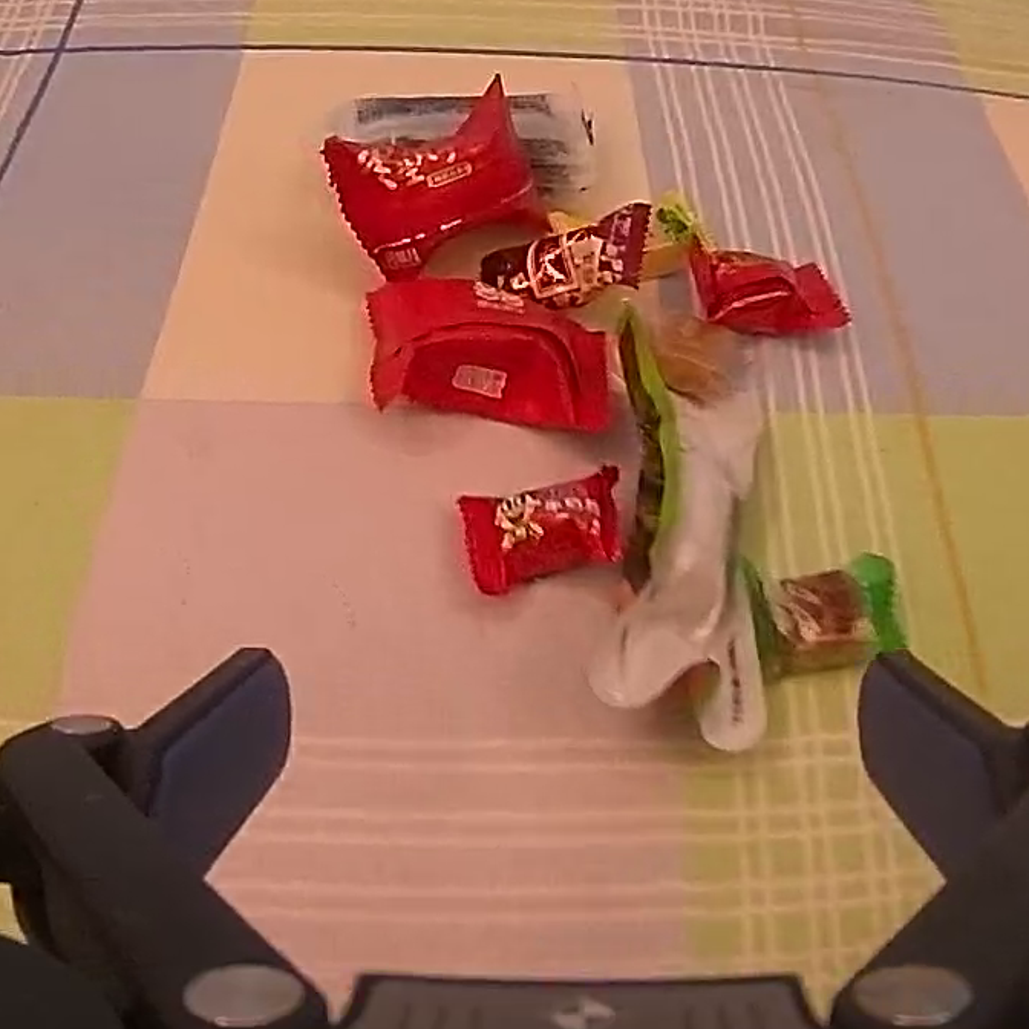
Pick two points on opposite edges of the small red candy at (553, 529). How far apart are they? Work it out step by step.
True size ≈ 3.6 cm
Endpoints: (466, 549), (616, 516)
Apparent size = √((616 - 466)² + (549 - 516)²) = 154 px
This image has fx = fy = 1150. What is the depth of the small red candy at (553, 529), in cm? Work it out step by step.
Distance from the camera = focal length × true size / apparent size = 1150 × 3.6 / 154 = 26.9 cm
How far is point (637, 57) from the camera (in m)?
0.43
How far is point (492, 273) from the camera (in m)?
0.34
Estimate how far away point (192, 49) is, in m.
0.41
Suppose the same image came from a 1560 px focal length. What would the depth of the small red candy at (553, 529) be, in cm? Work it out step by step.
Distance from the camera = focal length × true size / apparent size = 1560 × 3.6 / 154 = 36.5 cm
